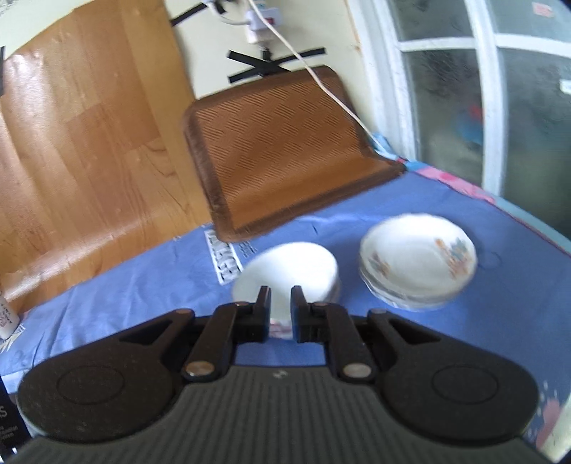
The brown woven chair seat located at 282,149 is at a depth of 0.52 metres.
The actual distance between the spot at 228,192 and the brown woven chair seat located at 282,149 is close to 0.14 metres.
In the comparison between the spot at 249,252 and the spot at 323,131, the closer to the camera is the spot at 249,252.
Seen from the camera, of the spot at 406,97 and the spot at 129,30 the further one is the spot at 406,97.
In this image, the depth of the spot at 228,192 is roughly 0.52 metres.
